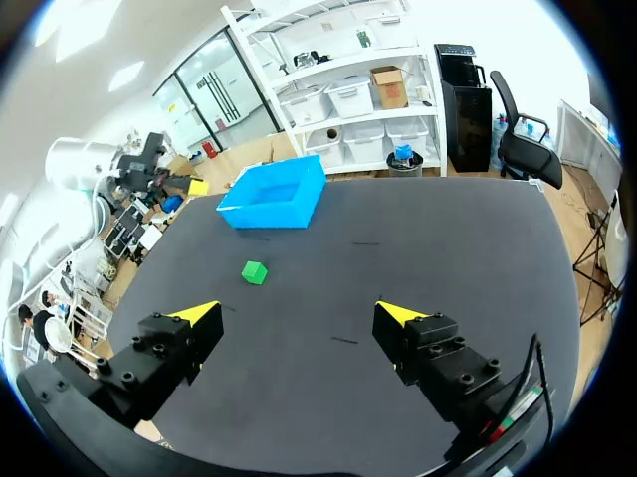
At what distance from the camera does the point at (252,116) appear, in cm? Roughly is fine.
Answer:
337 centimeters
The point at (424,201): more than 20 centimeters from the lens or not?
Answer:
yes
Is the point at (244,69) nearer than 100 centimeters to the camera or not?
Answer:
no
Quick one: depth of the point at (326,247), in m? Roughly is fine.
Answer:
0.36 meters
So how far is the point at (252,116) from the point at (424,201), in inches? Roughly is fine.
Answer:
152 inches
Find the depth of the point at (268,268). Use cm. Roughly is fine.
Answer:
38 centimeters
